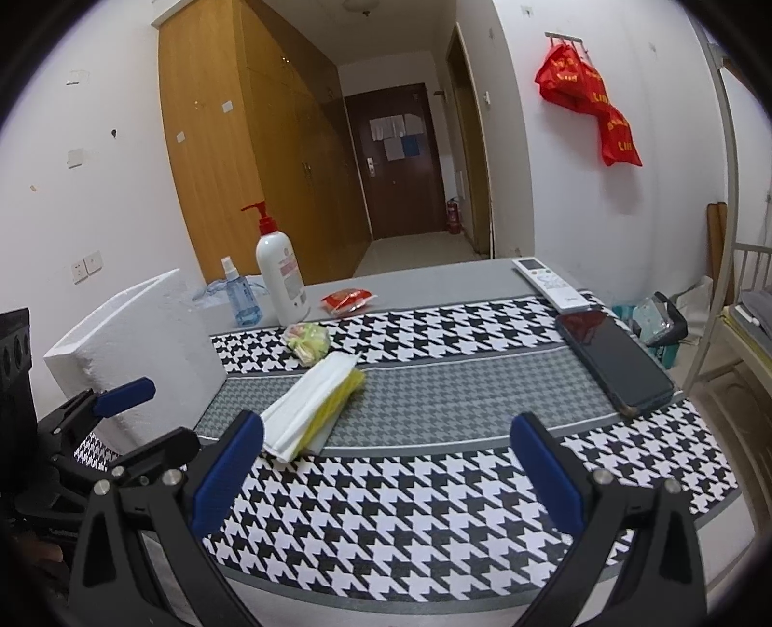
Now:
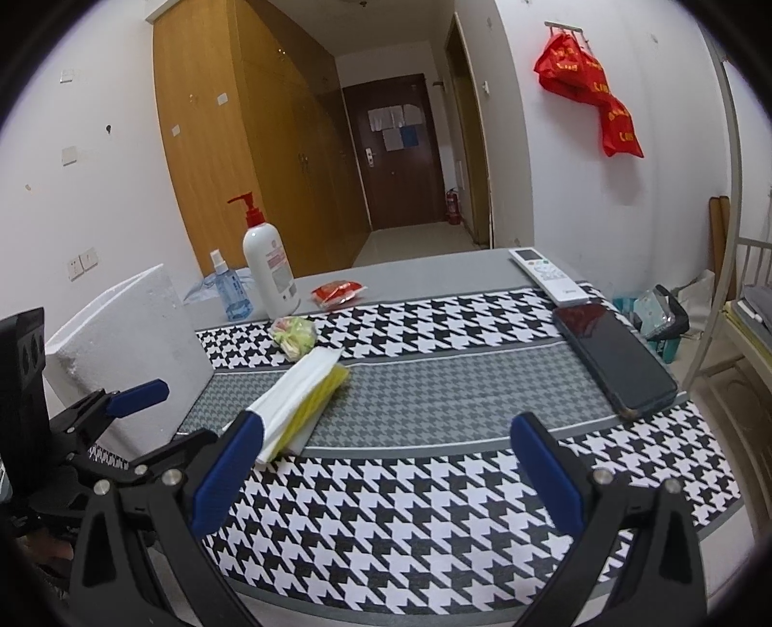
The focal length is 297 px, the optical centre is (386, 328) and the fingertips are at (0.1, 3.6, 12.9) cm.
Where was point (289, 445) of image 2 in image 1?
[308, 445]
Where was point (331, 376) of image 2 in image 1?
[348, 380]
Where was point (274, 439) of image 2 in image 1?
[294, 440]
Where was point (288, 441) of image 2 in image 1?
[308, 441]
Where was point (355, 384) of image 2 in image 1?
[370, 387]
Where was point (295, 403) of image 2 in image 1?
[314, 406]
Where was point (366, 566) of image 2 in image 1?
[389, 557]
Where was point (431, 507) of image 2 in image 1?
[448, 500]
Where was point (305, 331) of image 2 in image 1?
[319, 337]
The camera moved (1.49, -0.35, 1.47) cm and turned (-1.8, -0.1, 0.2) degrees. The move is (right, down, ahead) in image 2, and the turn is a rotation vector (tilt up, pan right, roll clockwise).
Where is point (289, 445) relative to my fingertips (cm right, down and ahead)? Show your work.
Same point in image 1: (308, 445)
Lens distortion: too large to triangulate
Depth ≈ 22.2 cm
Right of the camera ≈ -8.1 cm
Down from the camera ≈ 9.7 cm
Offset = (right, down, depth) - fingertips = (-8.1, 9.7, 22.2) - (0.1, 3.6, 12.9) = (-8.2, 6.1, 9.3) cm
Between the fingers? no
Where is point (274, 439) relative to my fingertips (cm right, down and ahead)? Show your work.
Same point in image 1: (294, 440)
Lens distortion: too large to triangulate
Depth ≈ 20.6 cm
Right of the camera ≈ -8.7 cm
Down from the camera ≈ 8.6 cm
Offset = (right, down, depth) - fingertips = (-8.7, 8.6, 20.6) - (0.1, 3.6, 12.9) = (-8.8, 5.0, 7.7) cm
Between the fingers? no
